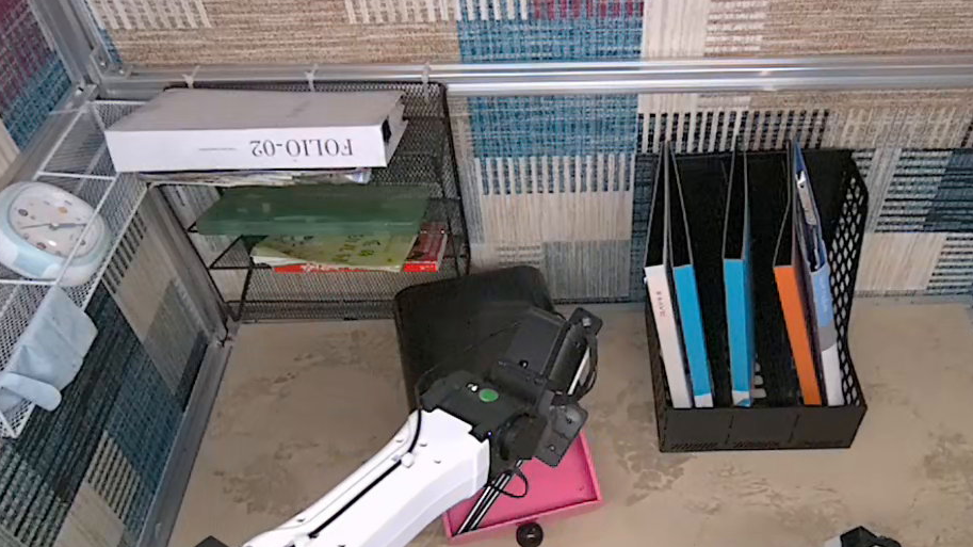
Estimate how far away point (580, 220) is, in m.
1.15
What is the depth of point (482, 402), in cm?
61.6
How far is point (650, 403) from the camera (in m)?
1.12
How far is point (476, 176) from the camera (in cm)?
109.4
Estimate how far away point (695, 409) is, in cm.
101.3
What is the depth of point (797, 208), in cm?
91.0
